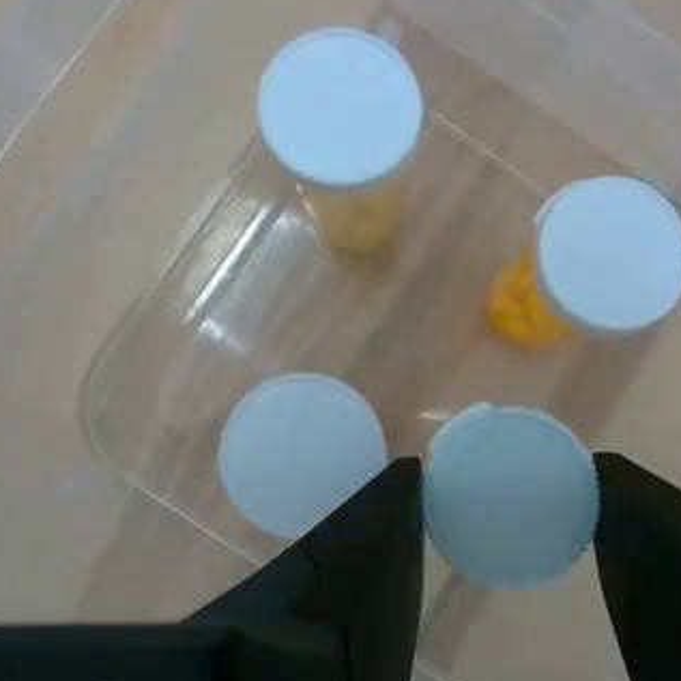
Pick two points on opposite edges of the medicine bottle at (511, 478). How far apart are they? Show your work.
Physical size ≈ 2.6 cm
Opposite edges: (511, 407), (511, 587)
Size in the image = 587 - 407 = 180 px
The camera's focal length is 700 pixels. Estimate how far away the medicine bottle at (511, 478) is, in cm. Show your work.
Depth = focal length * physical size / size in the image = 700 * 2.6 / 180 = 10.1 cm
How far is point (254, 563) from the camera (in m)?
0.17
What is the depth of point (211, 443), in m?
0.17
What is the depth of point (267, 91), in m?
0.11
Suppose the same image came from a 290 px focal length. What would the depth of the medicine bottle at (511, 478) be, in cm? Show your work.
Depth = focal length * physical size / size in the image = 290 * 2.6 / 180 = 4.2 cm
